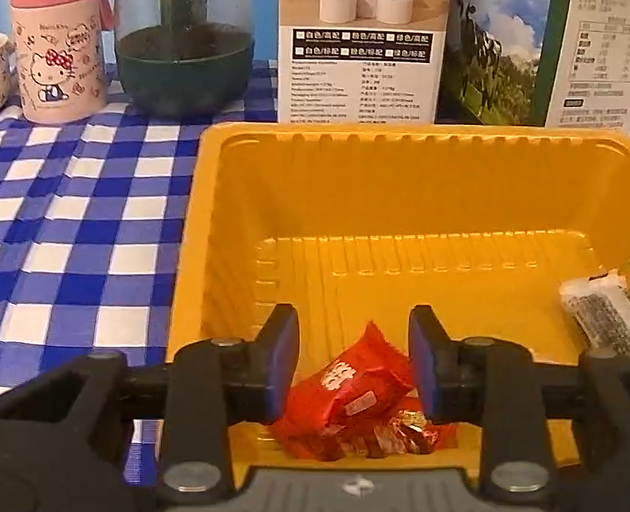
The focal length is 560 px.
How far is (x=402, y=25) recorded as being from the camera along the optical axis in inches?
15.76

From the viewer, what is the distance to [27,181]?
38.3cm

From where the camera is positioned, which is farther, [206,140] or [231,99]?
[231,99]

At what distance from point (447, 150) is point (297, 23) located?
16.8 centimetres

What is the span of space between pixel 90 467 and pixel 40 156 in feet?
1.35

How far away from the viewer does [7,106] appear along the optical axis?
0.48 metres

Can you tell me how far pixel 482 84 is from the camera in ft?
1.40

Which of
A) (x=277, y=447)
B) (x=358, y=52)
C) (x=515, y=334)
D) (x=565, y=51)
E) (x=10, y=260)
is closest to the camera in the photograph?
(x=277, y=447)

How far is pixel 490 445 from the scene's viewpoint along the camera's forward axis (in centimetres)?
7.0

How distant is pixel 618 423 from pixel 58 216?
359 millimetres

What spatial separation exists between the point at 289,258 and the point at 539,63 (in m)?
0.22

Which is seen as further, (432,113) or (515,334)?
(432,113)

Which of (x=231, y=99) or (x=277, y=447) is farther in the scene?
(x=231, y=99)

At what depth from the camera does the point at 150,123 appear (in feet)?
1.51

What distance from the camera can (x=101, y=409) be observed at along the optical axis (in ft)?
0.26

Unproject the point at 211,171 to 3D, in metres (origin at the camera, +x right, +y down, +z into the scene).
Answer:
(-0.052, -0.042, 0.276)

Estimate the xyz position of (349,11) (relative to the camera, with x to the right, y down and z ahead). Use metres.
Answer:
(0.024, -0.183, 0.392)

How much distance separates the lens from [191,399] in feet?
0.27

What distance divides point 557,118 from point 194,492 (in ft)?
1.29

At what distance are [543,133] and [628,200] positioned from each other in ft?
0.23

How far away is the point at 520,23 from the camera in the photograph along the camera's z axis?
1.171 feet

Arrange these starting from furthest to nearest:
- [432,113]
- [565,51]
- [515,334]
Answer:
[432,113]
[565,51]
[515,334]

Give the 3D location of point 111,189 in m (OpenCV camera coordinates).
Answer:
(-0.146, -0.045, 0.381)
